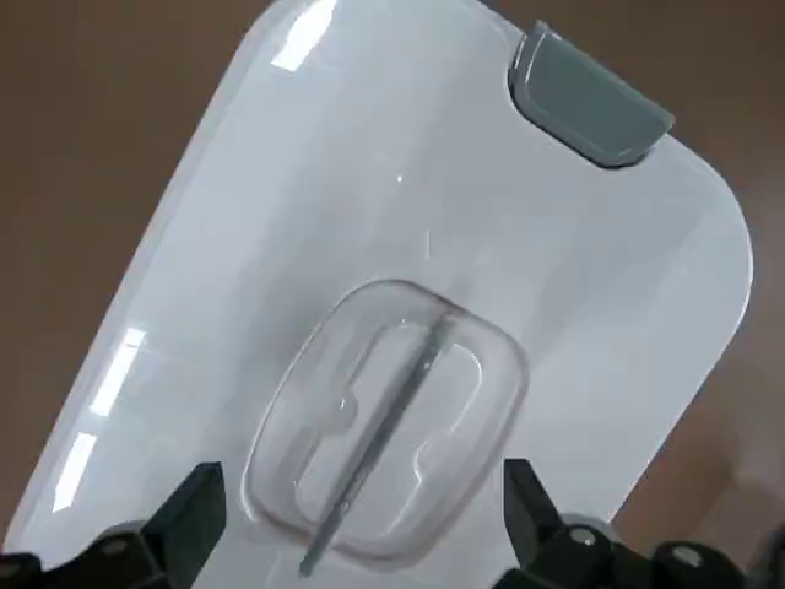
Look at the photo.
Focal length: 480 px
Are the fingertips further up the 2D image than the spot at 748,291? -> No.
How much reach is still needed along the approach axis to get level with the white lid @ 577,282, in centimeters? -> Approx. 4.2 centimeters.
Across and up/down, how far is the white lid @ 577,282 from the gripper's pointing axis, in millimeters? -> The gripper should go 82 millimeters to the right and 56 millimeters up.
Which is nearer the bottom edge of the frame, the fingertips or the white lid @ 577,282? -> The fingertips are nearer the bottom of the frame than the white lid @ 577,282.
